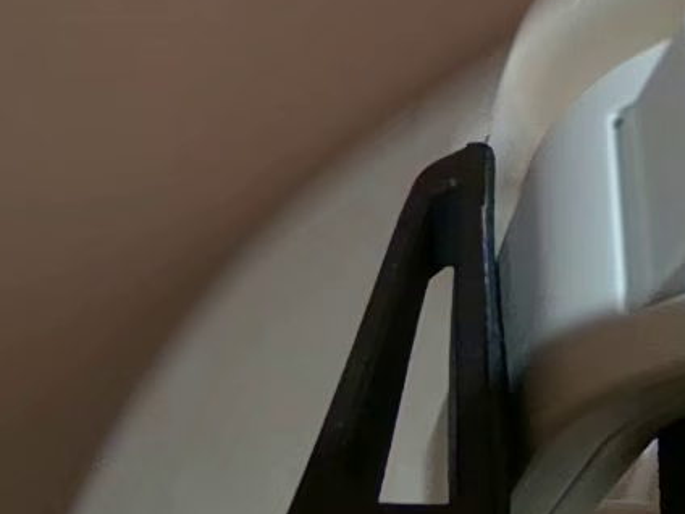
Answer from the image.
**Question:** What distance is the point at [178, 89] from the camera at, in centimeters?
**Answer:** 45.0

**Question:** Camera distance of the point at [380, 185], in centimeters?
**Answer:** 51.8

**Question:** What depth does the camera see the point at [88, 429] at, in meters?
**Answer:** 0.586

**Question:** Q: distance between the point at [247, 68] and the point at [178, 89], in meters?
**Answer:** 0.030

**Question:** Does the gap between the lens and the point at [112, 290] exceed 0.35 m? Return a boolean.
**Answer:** true

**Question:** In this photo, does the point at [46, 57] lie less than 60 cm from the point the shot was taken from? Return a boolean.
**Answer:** true

